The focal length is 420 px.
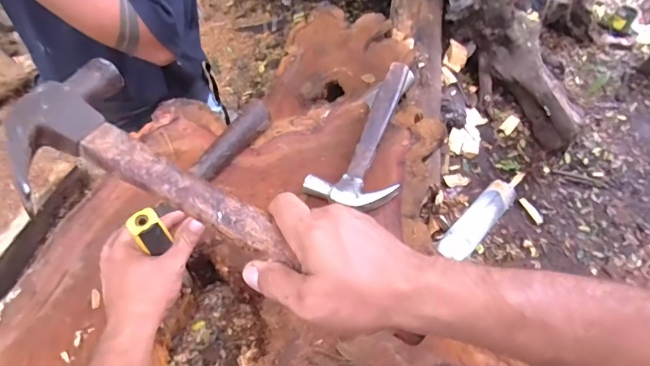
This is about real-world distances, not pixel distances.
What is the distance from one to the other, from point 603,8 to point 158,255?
263.5 cm

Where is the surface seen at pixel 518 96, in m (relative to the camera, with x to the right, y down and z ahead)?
(0.804, -0.361, 1.747)

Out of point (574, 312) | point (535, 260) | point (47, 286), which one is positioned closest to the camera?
point (574, 312)

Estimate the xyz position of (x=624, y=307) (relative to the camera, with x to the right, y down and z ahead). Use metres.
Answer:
(0.187, 0.077, 0.263)

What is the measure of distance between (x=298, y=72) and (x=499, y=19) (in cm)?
81.9

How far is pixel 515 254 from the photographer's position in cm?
153.6

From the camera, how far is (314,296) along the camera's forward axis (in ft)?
0.886

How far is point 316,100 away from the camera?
5.487 feet

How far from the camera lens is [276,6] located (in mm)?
2125

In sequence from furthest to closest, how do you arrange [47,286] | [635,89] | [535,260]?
[635,89] > [535,260] > [47,286]

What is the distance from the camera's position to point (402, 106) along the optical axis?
1.565 meters

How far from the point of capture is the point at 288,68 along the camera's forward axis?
174.8cm

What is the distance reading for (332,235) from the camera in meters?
0.286

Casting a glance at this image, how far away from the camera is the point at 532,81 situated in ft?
5.457

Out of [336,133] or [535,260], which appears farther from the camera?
[535,260]

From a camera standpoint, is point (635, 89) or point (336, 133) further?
point (635, 89)

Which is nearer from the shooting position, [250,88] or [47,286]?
[47,286]

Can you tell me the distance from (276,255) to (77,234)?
0.422m

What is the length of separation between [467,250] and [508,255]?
981mm

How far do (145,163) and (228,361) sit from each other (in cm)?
120.4

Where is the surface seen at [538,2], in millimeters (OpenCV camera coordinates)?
(847, -714, 1667)

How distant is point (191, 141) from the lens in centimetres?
67.4

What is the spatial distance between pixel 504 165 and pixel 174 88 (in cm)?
139.7
